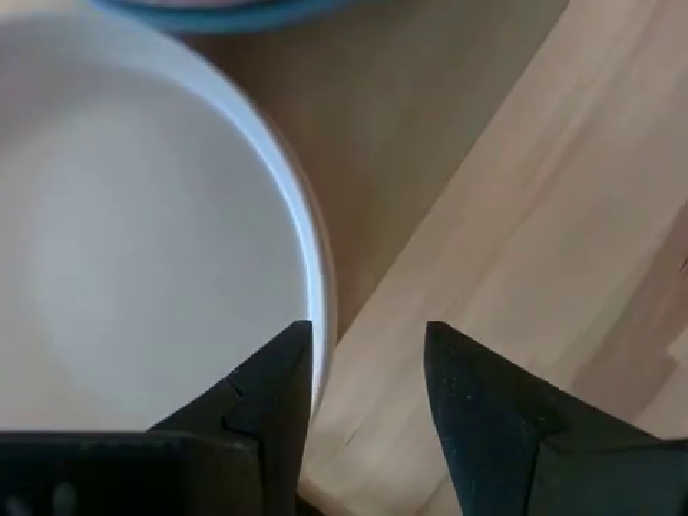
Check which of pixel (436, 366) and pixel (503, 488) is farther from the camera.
Pixel (436, 366)

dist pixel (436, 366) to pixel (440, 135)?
8.1 cm

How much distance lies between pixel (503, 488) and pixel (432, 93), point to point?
11.5 cm

